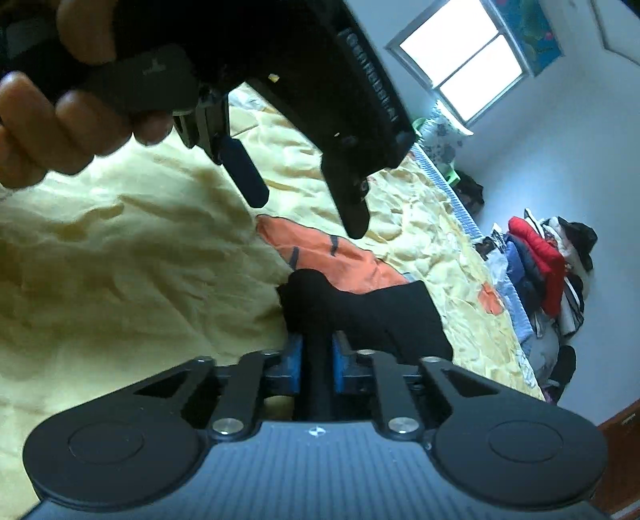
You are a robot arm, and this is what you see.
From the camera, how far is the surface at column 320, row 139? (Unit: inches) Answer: That's 4.6 inches.
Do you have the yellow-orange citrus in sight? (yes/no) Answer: no
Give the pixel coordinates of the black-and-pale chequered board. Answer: I don't see any black-and-pale chequered board in this image.
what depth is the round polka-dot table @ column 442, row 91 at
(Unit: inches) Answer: I can't tell, because I don't see any round polka-dot table.
